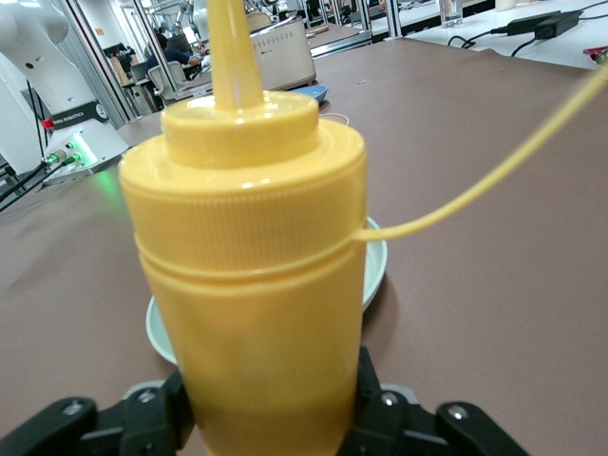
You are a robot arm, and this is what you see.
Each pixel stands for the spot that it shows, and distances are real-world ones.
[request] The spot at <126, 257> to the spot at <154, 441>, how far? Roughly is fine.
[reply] Approximately 41 cm
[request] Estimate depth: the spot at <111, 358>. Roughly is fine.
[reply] Approximately 30 cm
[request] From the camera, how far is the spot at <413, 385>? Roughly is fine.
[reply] Approximately 21 cm
